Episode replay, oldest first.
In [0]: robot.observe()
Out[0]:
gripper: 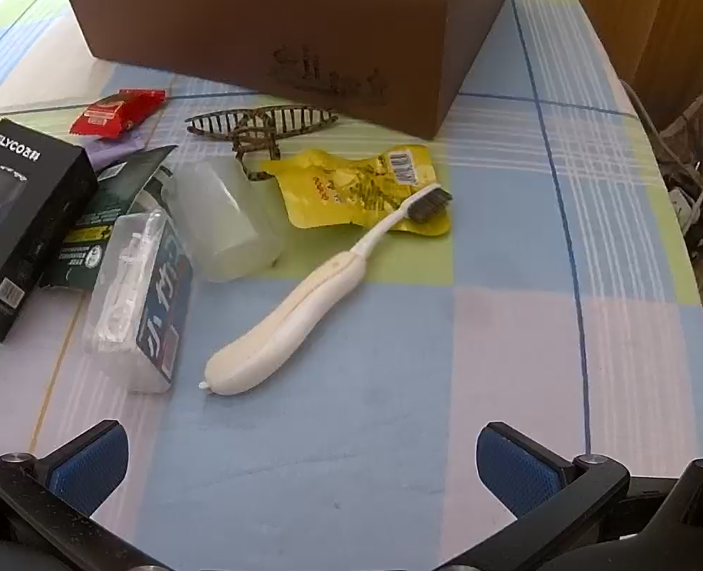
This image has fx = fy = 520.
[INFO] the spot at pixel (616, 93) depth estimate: 39.7 centimeters
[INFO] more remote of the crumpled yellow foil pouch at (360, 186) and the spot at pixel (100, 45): The spot at pixel (100, 45)
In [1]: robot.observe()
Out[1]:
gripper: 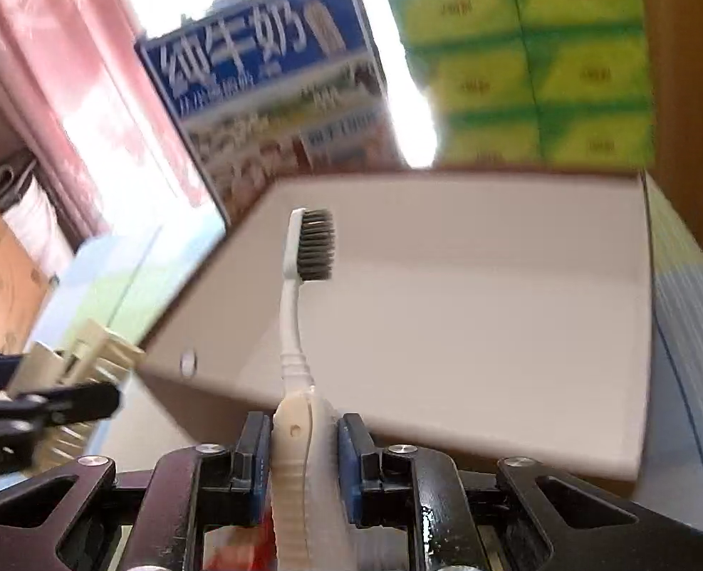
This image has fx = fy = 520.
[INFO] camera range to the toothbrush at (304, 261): 16.9 centimeters
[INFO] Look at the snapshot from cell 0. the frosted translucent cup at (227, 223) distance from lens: 29.4 centimeters
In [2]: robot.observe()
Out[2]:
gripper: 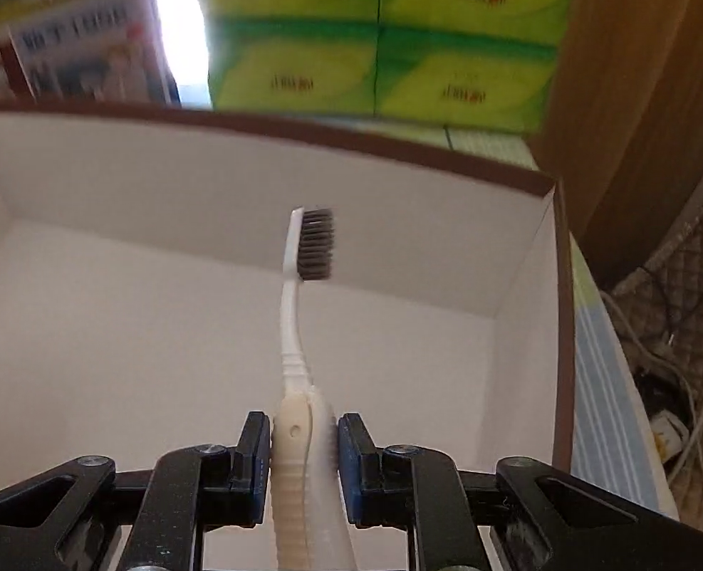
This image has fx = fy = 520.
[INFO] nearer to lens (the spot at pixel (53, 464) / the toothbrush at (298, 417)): The toothbrush at (298, 417)
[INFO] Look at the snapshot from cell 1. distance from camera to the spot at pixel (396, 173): 46.1 centimeters
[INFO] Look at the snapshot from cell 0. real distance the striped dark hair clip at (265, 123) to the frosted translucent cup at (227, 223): 10.1 centimeters
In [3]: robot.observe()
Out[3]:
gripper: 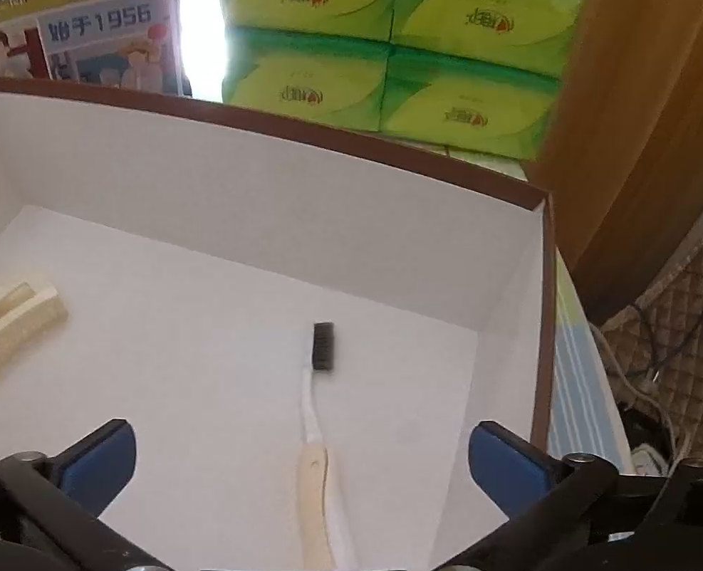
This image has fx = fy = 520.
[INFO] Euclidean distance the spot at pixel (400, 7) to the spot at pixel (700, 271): 57.5 centimeters
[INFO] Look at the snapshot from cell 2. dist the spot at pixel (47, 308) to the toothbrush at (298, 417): 25.2 centimeters
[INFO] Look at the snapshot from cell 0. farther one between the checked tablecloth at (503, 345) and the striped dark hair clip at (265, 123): The striped dark hair clip
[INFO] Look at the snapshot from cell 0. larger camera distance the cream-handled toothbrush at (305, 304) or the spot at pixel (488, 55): The spot at pixel (488, 55)
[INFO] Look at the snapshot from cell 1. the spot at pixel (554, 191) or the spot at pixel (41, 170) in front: The spot at pixel (554, 191)
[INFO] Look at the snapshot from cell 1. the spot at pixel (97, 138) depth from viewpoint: 152.2 centimeters
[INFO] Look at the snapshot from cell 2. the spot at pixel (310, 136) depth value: 23.1 centimeters
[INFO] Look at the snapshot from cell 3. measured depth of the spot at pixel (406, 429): 27.8 centimeters
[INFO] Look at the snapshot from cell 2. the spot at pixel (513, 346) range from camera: 24.8 centimeters
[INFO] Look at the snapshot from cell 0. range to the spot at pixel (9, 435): 25.5 centimeters
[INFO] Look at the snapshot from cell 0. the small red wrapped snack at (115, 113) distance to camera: 36.4 centimeters
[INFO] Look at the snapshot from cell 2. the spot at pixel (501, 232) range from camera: 24.7 centimeters
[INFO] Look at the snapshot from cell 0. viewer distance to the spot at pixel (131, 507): 23.7 centimeters
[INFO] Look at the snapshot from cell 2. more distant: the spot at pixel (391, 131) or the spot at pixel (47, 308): The spot at pixel (391, 131)
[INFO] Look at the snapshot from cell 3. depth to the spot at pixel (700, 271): 64.0 centimeters
